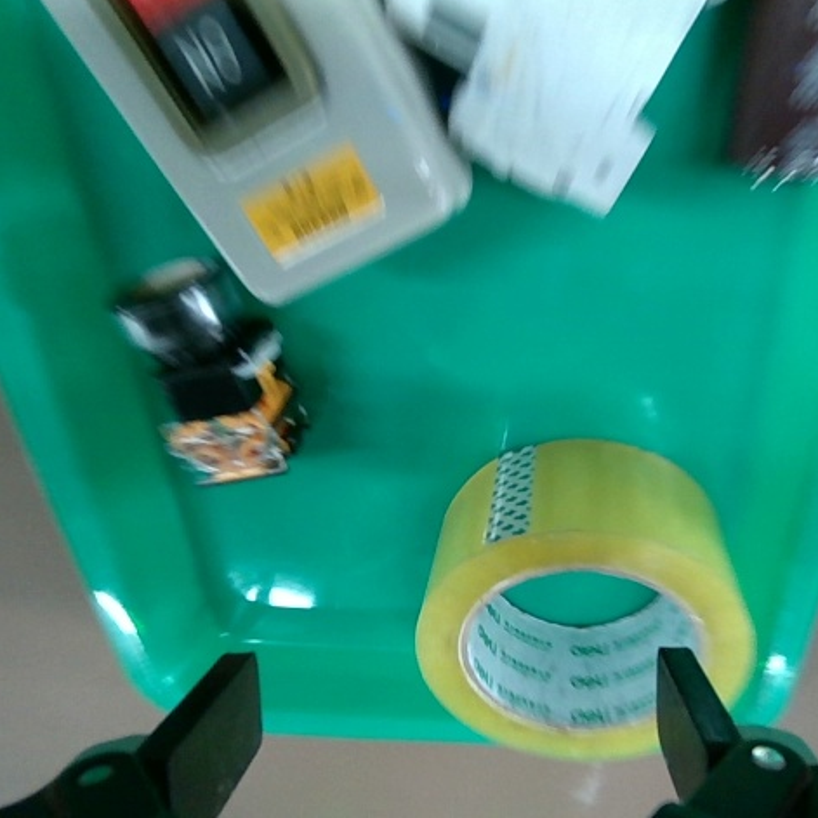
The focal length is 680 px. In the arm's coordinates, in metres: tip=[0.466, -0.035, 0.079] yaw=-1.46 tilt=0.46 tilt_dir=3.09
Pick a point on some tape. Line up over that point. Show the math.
Tape: at (586, 593)
Where the gripper would land: (481, 527)
Error right in the picture ≈ 0.036 m
Error up in the picture ≈ -0.065 m
Picture right, in the arm's axes = (cos(yaw), sin(yaw)) = (cos(-1.46), sin(-1.46)) = (0.111, -0.994)
Picture up, in the arm's axes = (-sin(yaw), cos(yaw)) = (0.994, 0.111)
Move = error right * picture right + error up * picture up = 0.036 * (0.111, -0.994) + (-0.065) * (0.994, 0.111) = (-0.061, -0.043) m
Target = tip + move = (0.466, -0.035) + (-0.061, -0.043) = (0.405, -0.078) m
Length of the move = sqrt((-0.061)^2 + (-0.043)^2) = 0.075 m
Lined up to begin with (within 0.02 m)? 0.075 >= 0.02, so no
